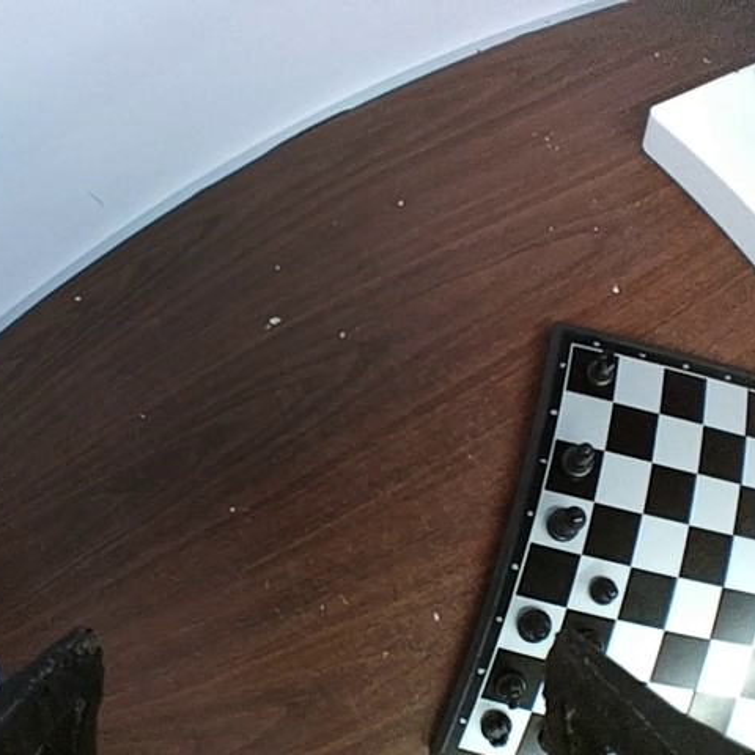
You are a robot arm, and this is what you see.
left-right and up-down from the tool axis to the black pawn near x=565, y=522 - right 5.4 inches, down 3.6 inches
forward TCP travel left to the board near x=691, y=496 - 5.9 inches
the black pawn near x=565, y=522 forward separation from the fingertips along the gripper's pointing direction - 6.1 inches
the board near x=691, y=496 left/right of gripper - right
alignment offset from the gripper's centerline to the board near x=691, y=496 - right 8.6 inches, down 3.0 inches
